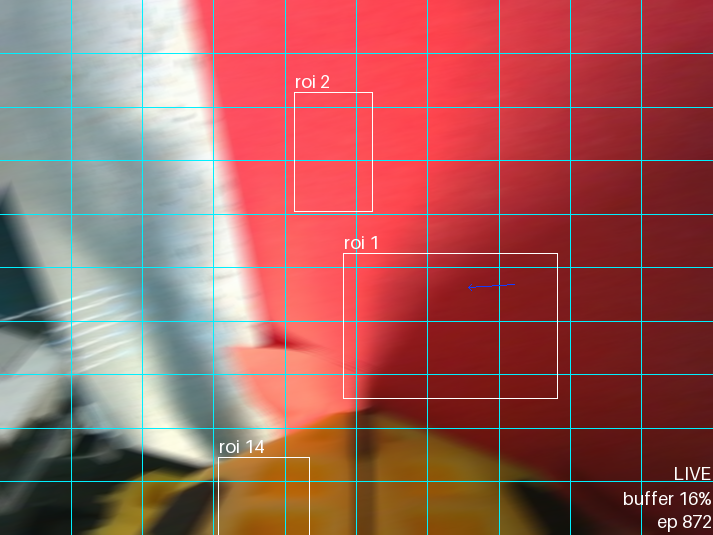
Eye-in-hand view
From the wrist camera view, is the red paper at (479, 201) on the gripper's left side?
No.
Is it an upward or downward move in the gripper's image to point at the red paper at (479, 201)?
In the camera picture, the jaws need to travel toward the red paper at (479, 201) by going up.
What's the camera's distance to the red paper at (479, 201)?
From where the picture was taken, the red paper at (479, 201) is about 57 mm away.
